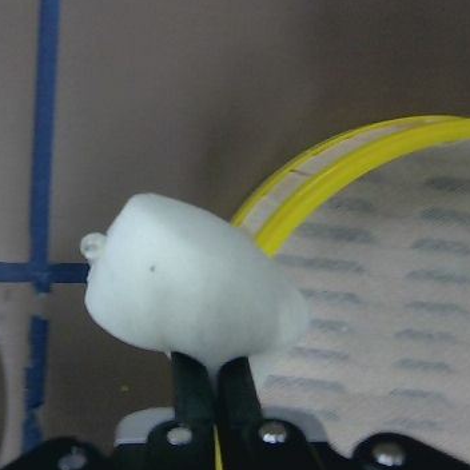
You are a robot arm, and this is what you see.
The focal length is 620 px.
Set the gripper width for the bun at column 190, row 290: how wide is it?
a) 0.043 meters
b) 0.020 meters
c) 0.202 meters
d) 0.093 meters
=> a) 0.043 meters
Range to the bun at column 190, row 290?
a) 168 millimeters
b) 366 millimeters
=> a) 168 millimeters
